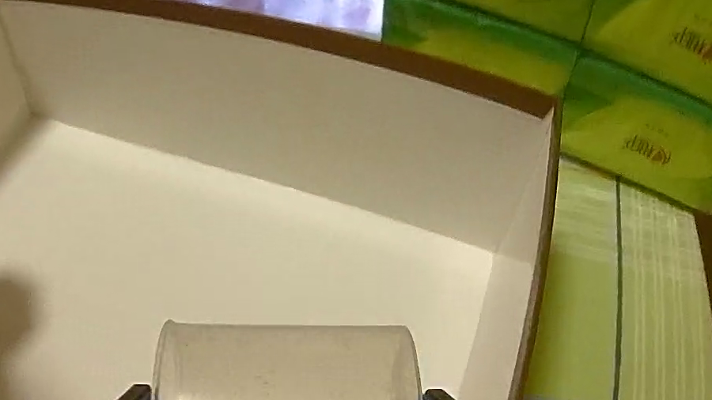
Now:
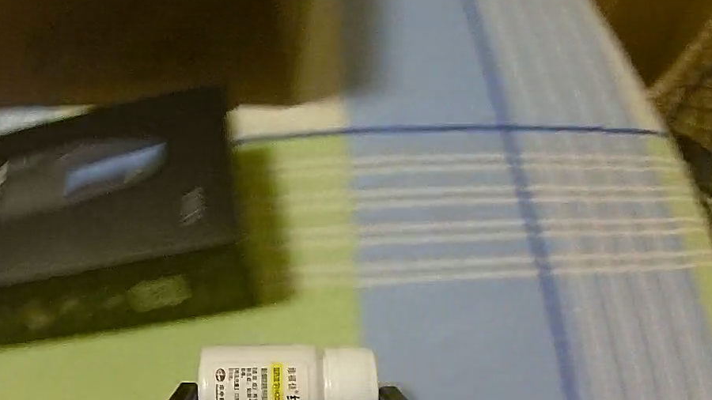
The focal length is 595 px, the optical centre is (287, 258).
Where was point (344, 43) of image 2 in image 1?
out of view
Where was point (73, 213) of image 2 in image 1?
out of view
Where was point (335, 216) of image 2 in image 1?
out of view
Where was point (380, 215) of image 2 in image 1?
out of view
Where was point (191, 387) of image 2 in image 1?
on the gripper
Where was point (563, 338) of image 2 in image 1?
out of view
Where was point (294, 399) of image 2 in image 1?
out of view
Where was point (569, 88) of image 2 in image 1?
out of view
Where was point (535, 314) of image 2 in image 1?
out of view
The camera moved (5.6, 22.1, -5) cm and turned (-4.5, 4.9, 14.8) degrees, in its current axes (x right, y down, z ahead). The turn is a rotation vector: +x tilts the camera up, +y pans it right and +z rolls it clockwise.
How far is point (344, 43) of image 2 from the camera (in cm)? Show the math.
Same point in image 1: out of view, so can't triangulate
Estimated depth ≈ 29.2 cm
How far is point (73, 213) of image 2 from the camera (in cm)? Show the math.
Same point in image 1: out of view, so can't triangulate
Estimated depth ≈ 19.7 cm
